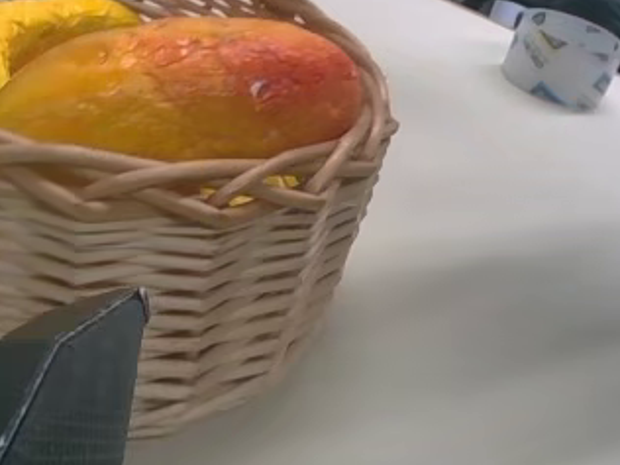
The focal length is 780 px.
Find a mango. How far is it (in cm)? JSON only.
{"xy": [181, 89], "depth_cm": 20.9}
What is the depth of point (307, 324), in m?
0.247
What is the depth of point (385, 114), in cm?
23.7
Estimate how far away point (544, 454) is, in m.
0.281
